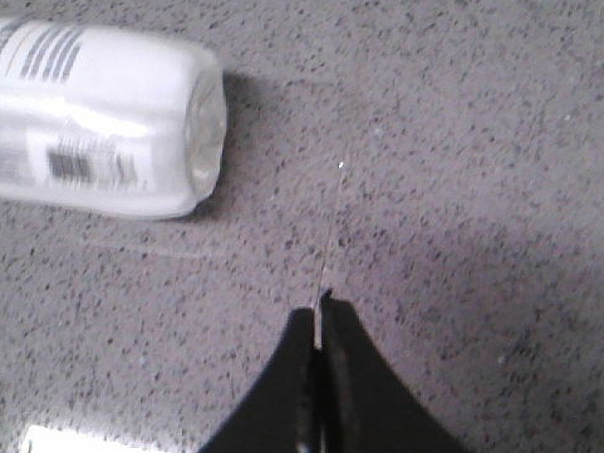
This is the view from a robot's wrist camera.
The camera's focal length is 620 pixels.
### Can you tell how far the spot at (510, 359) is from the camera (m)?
0.246 meters

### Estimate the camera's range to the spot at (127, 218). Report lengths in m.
0.276 meters

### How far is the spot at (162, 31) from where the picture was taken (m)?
0.301 meters

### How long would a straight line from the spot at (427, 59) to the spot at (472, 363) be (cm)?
13.7 centimeters

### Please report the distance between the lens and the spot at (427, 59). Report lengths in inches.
11.2 inches

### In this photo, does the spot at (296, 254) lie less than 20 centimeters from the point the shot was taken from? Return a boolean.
False

